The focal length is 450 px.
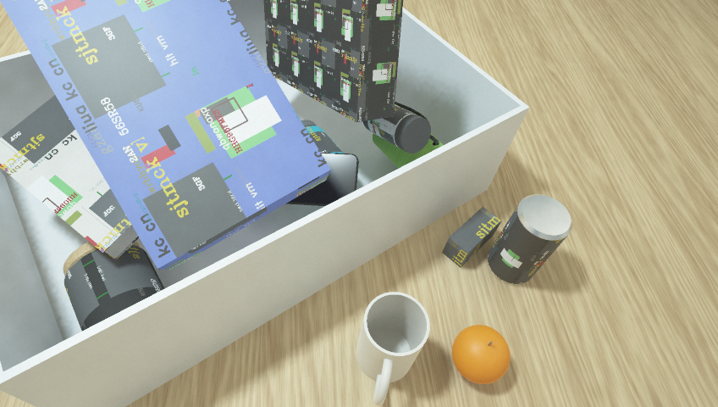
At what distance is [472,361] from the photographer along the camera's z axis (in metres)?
0.493

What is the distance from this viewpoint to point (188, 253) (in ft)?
1.460

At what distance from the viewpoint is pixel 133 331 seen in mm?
390

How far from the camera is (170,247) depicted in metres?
0.437

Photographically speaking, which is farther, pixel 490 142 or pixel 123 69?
pixel 490 142

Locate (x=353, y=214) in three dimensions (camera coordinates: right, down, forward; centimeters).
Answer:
(-0.6, 1.2, 48.7)

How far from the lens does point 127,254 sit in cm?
49.9

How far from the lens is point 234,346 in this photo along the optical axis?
531 millimetres

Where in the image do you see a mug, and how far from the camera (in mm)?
[393,333], 553 mm

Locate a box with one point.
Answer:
[471,236]

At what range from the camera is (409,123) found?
1.833 ft

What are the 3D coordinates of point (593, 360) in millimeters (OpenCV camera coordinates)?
(292, 195, 558)

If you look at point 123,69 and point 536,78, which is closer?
point 123,69

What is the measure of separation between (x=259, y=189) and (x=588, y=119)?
0.655 metres

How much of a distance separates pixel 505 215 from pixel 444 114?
183 mm

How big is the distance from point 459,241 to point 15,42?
0.861m

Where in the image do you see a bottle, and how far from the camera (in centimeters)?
(402, 130), 56.2 centimeters

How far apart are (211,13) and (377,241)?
0.327 m

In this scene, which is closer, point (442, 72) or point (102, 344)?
point (102, 344)

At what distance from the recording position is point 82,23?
0.456 meters

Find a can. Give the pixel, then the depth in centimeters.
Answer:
(529,238), 52.8 centimeters
